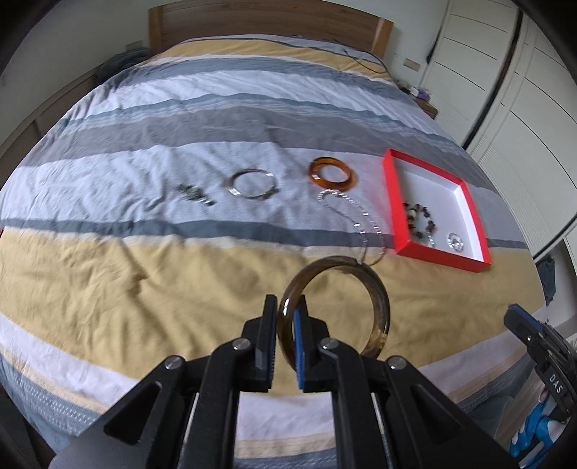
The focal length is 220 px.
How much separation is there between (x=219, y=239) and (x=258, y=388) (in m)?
0.204

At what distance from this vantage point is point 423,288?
252mm

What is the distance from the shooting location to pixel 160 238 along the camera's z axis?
24.2 centimetres

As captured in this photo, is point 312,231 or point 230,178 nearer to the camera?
point 312,231

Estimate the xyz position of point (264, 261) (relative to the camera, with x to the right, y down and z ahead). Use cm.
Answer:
(-2.3, 2.0, 24.5)

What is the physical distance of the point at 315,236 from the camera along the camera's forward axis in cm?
27.6

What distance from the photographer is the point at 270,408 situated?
161 mm

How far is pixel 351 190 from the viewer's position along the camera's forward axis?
1.095 ft

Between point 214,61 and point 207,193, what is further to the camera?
point 214,61

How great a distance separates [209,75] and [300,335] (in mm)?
896

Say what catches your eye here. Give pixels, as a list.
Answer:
- brown bangle (375, 292)

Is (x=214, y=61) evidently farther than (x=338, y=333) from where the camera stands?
Yes

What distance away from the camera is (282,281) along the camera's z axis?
23.6 cm

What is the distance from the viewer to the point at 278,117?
0.431m

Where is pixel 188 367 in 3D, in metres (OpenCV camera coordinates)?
(-0.036, 0.047, 0.068)

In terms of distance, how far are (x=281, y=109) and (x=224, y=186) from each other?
0.967 ft

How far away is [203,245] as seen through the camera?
0.243 m

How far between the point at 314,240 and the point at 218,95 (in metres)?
0.496
